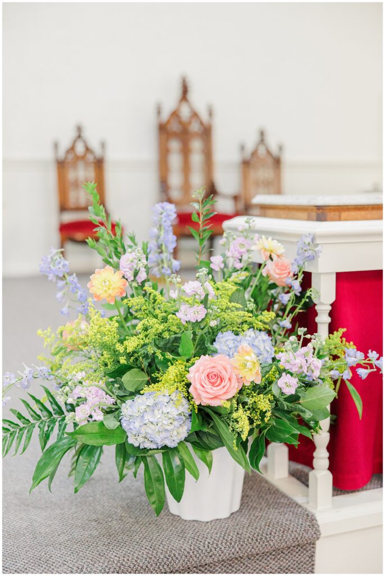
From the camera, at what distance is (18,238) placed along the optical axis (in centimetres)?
541

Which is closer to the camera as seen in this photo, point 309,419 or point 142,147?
point 309,419

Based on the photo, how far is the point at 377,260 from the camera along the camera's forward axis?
1447 millimetres

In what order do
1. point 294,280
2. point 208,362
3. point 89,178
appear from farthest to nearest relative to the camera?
point 89,178 → point 294,280 → point 208,362

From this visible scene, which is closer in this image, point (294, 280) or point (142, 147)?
point (294, 280)

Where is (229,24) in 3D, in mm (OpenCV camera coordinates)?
(366, -2600, 5734)

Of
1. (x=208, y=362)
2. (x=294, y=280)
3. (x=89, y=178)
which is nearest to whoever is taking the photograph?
(x=208, y=362)

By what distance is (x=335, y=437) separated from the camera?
1.51 metres

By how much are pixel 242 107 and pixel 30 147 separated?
213 cm

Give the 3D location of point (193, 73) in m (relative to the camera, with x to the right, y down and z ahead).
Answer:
(0.01, -2.08, 5.64)

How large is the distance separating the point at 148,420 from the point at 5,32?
16.1 feet

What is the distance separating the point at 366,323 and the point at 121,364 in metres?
0.65

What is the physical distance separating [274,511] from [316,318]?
48cm

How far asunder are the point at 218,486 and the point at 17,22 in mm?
4974

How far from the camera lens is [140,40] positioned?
215 inches

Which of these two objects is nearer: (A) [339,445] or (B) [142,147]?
(A) [339,445]

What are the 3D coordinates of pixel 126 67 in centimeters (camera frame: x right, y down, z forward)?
(-62, -206, 543)

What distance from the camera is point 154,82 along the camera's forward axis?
552 centimetres

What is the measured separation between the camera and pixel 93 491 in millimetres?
1540

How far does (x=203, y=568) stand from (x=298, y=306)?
2.07 feet

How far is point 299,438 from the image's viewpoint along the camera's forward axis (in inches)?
64.5

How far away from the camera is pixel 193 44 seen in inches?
221

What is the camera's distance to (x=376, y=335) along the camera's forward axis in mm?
1492
